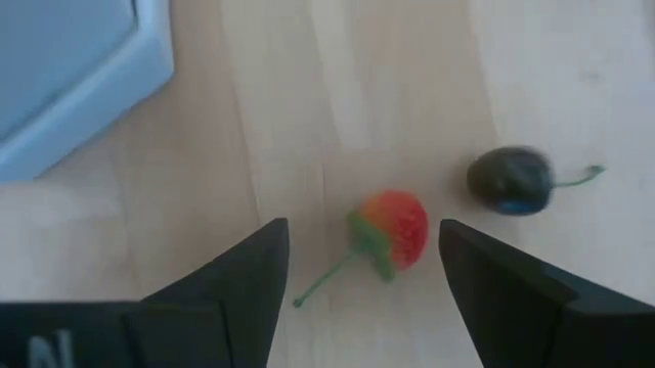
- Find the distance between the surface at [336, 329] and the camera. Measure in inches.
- 4.4 inches.
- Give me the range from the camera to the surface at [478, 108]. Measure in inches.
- 4.5 inches.
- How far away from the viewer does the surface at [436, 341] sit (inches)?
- 4.4 inches.
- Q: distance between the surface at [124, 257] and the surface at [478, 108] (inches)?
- 5.2 inches.
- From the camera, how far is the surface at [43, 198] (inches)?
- 4.3 inches.
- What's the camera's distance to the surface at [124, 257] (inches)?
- 4.4 inches.
